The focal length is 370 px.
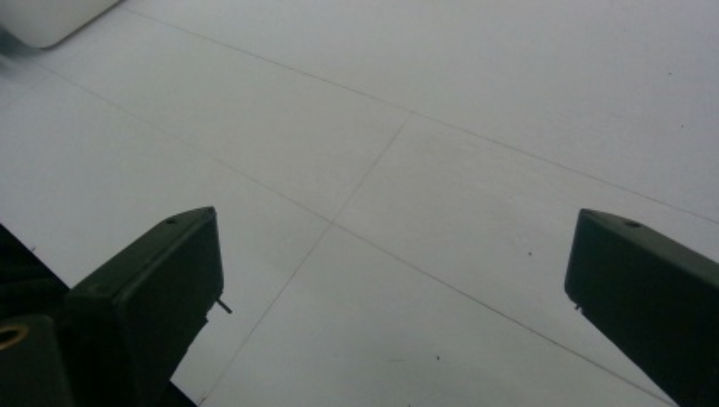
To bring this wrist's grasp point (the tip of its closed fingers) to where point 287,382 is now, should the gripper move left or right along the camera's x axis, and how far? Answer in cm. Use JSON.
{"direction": "left", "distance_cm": 4.2}

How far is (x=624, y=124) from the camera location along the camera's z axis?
0.216 meters

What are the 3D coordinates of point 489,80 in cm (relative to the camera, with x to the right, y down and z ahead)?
(8.8, -8.3, 24.8)

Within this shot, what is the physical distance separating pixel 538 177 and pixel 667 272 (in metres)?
0.149

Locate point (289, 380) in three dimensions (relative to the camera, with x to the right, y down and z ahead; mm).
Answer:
(-32, 83, 171)

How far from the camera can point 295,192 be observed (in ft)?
0.735

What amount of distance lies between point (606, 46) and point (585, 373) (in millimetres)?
214

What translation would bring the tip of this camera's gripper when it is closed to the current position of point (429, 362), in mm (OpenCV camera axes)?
(23, 66, 55)

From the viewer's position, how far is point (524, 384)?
15.7 centimetres

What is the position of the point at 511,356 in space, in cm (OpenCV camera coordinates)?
(6.8, 6.9, 16.3)

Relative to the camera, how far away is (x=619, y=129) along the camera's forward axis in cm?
21.5

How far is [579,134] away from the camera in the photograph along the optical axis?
217 millimetres

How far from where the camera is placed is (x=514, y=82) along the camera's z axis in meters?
0.244

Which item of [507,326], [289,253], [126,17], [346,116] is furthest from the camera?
[126,17]

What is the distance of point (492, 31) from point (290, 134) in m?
0.168

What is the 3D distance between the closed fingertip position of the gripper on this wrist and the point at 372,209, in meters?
0.098

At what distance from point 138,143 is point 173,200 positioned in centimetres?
6.7

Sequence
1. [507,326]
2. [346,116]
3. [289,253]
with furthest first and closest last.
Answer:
[346,116], [289,253], [507,326]

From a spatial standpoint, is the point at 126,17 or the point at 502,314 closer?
the point at 502,314

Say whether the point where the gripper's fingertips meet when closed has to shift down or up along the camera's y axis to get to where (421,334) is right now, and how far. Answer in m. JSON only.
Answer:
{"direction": "down", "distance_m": 0.056}

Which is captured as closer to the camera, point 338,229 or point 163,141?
point 338,229

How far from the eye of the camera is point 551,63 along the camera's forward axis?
0.813 ft

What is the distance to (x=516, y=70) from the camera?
24.9cm

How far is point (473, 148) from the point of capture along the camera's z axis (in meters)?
0.222

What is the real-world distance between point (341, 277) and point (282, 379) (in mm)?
55

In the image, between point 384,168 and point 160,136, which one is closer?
point 384,168

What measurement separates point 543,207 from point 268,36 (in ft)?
0.820
